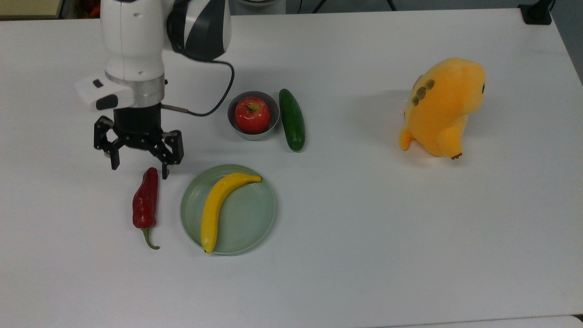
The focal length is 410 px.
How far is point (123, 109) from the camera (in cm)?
64.0
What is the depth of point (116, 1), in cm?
53.3
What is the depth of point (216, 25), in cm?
63.0
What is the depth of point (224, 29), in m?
0.642
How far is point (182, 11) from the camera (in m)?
0.622
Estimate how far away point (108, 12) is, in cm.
54.3
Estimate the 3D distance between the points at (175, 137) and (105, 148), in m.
0.137
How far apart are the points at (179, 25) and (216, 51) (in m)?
0.069
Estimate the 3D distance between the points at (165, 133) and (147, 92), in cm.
10.3
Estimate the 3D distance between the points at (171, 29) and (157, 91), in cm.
9.7
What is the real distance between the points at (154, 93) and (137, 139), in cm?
11.4
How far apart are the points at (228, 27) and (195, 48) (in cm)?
6.2
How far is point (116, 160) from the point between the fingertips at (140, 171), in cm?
4.7
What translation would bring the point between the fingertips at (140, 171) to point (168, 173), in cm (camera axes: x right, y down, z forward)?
5.6, 0.4, -1.1
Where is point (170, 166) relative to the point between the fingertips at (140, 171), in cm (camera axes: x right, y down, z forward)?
5.9, -0.8, -1.2
